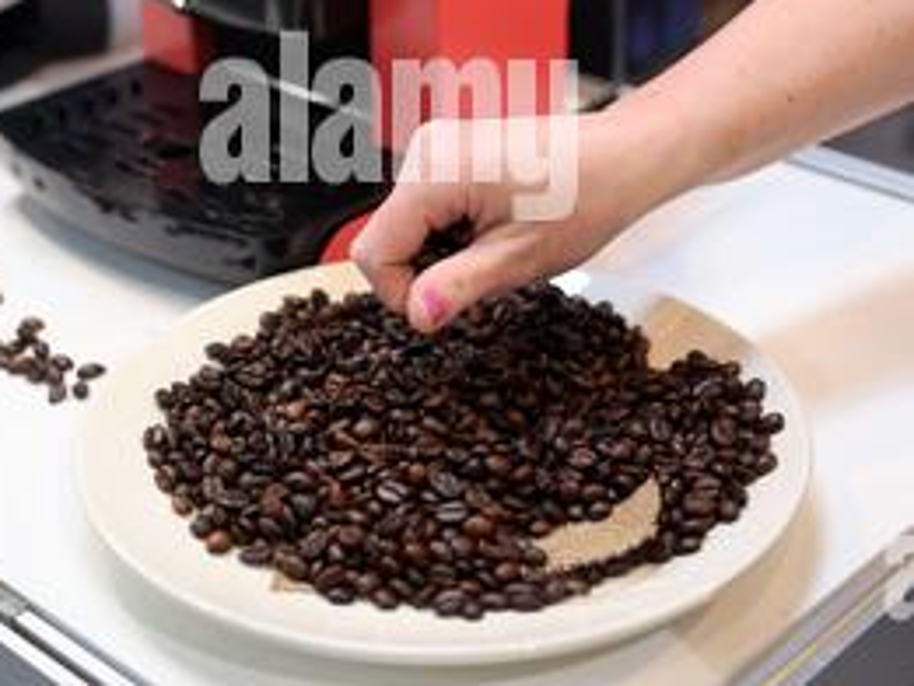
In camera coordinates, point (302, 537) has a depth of 1061 mm.
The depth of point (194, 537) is 1066 mm.
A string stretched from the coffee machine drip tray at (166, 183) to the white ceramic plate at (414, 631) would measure 353 mm.
